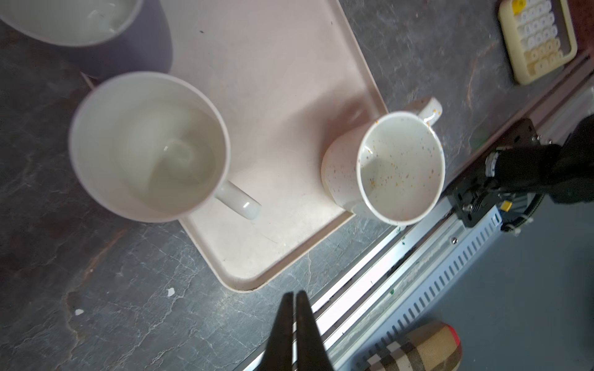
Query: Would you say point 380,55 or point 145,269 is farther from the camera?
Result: Point 380,55
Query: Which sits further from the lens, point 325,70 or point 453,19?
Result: Point 453,19
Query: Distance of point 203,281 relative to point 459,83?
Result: 435 mm
